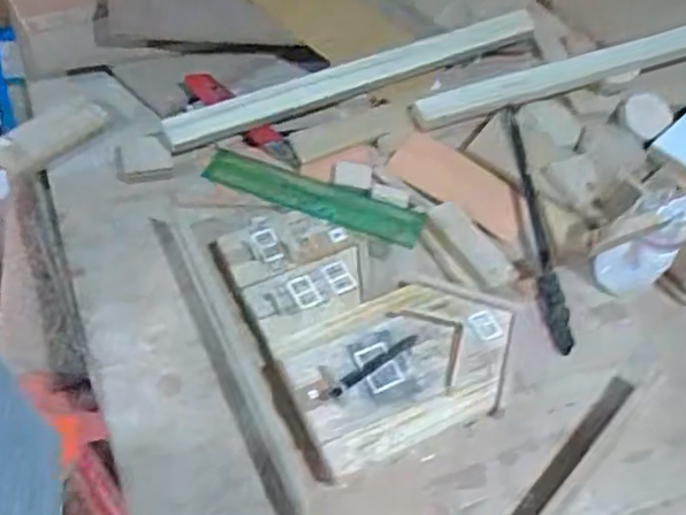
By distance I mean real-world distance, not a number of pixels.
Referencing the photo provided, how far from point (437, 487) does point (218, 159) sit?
1.400 feet

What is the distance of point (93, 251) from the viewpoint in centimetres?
71.5

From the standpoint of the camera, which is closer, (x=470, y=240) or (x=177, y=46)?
(x=470, y=240)

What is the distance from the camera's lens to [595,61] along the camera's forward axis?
2.911ft

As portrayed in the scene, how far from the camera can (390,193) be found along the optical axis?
768 millimetres

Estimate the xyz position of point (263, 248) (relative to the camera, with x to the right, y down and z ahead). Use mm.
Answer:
(-81, -9, 703)

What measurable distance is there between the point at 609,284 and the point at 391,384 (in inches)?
10.56

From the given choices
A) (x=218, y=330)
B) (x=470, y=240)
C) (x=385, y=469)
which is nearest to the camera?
(x=385, y=469)

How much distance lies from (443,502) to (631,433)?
190mm

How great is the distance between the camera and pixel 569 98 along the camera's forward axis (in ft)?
2.901

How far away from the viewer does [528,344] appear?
26.86 inches

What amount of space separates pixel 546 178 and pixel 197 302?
417 mm

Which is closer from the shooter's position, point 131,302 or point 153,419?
point 153,419

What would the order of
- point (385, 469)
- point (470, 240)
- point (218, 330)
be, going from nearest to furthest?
point (385, 469) → point (218, 330) → point (470, 240)

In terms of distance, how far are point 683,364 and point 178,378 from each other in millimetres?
502

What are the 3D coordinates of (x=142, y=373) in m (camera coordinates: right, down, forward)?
(-0.186, 0.107, 0.645)

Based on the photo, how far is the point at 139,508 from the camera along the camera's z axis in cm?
57.8

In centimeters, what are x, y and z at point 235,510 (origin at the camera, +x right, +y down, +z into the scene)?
(-9.0, 21.1, 57.9)

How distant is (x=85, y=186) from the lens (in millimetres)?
762

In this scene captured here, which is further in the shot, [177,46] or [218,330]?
[177,46]

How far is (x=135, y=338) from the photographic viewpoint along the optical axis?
658 millimetres

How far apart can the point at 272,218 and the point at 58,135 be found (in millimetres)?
279

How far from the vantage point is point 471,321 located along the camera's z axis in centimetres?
67.8
